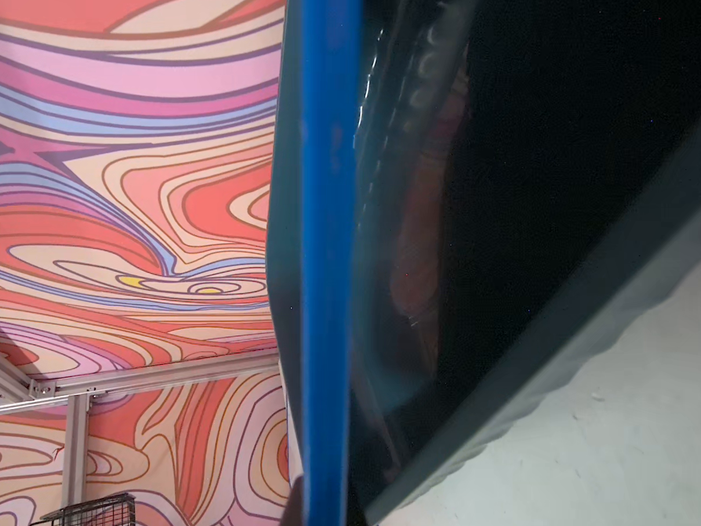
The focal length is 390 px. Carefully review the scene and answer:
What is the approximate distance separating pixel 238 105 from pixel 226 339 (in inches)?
19.38

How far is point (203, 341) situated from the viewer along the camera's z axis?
0.712 m

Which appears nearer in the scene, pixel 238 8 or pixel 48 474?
pixel 238 8

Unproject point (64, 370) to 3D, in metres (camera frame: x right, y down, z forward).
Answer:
(-0.510, 0.179, 0.662)

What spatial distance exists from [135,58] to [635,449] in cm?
36.3

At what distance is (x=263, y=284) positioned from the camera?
0.590 meters

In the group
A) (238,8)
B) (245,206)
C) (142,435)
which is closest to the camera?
(238,8)

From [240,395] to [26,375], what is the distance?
0.371m

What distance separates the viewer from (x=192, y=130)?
1.138ft

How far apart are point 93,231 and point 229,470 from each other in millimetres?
490

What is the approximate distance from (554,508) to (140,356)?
27.81 inches

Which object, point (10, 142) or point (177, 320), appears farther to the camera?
point (177, 320)

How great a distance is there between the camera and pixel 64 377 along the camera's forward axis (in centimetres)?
68.4

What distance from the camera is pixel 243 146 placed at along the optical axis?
14.72 inches

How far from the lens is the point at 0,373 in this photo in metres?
0.555

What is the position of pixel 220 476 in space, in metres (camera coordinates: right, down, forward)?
(-0.240, 0.368, 0.696)

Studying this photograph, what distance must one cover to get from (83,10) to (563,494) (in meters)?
0.379

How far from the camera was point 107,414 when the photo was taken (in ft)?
2.284

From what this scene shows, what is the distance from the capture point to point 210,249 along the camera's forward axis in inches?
19.35

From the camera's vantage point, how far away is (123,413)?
0.705 metres

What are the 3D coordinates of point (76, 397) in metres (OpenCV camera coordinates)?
(-0.500, 0.230, 0.677)

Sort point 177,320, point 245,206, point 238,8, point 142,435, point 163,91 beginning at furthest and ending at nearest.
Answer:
point 142,435 → point 177,320 → point 245,206 → point 163,91 → point 238,8

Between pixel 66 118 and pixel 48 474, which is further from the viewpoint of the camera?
pixel 48 474
